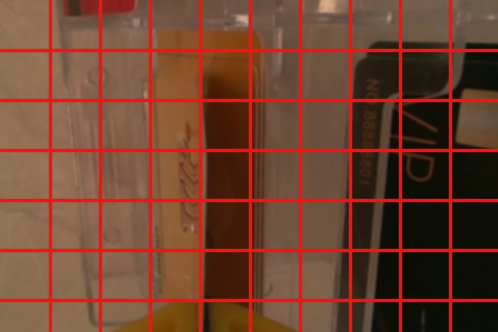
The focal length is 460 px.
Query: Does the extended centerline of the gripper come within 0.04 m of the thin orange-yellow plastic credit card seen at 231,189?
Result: Yep
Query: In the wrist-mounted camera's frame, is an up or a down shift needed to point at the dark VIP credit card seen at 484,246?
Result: That's a move up.
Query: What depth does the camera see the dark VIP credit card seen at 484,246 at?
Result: Estimated at 0.09 m.
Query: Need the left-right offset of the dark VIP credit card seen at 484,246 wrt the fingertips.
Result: Probably 0.05 m to the right.
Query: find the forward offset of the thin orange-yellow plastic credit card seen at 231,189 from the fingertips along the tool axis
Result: I'd say 0.02 m.
